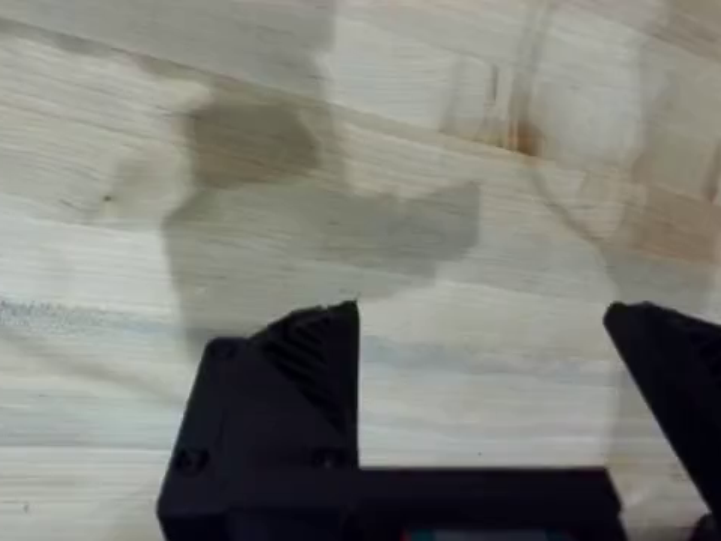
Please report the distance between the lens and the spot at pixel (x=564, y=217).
38.2 cm
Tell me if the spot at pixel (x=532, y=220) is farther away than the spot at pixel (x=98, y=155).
yes
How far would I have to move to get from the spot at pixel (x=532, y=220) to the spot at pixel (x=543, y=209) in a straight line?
1.0 cm
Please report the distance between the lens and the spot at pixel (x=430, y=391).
39.4 cm
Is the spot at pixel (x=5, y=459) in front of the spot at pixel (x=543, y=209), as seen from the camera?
yes
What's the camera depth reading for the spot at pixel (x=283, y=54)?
29.6 cm
